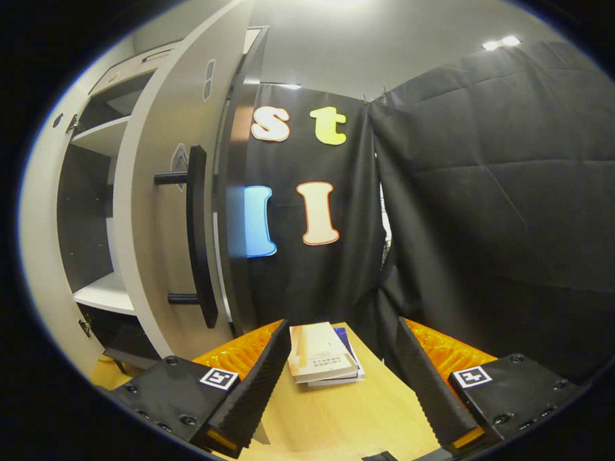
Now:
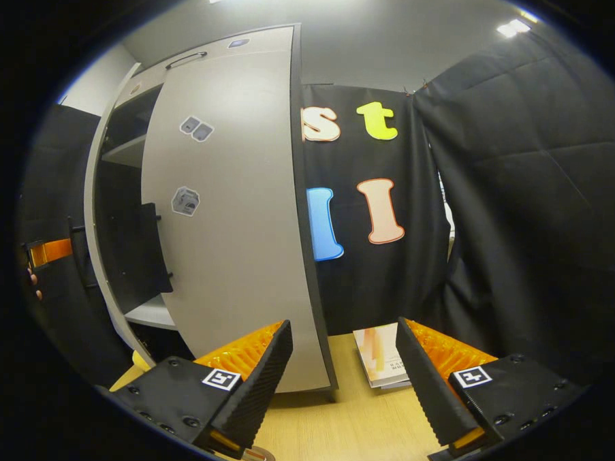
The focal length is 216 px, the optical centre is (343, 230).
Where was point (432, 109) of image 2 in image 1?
[383, 118]
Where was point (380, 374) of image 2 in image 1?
[302, 370]
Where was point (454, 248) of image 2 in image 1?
[389, 254]
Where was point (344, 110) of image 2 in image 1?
[298, 112]
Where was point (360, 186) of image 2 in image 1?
[300, 188]
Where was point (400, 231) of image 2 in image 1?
[334, 234]
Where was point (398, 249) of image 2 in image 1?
[332, 252]
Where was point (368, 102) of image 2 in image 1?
[323, 106]
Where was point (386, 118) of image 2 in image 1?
[337, 124]
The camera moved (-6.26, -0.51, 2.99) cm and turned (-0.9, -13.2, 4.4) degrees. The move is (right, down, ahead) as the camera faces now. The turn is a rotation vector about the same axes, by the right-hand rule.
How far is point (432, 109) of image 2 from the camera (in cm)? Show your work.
Match in image 1: (383, 118)
Lens distortion: too large to triangulate
Depth by eye ~ 82.7 cm
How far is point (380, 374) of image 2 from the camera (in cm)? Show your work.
Match in image 1: (302, 370)
Lens distortion: too large to triangulate
Depth by eye ~ 44.4 cm
